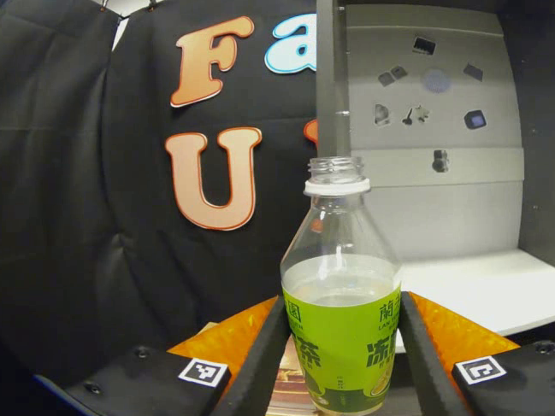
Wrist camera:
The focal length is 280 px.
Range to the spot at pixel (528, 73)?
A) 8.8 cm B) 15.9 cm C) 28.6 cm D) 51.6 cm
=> C) 28.6 cm
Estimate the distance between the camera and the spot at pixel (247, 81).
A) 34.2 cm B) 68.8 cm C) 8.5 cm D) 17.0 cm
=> B) 68.8 cm
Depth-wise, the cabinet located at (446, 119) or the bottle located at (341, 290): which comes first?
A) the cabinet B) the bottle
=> B) the bottle
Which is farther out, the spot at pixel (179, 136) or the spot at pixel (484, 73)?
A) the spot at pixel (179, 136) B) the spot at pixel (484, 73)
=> A) the spot at pixel (179, 136)
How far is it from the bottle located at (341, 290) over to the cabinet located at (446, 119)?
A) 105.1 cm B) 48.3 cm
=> B) 48.3 cm
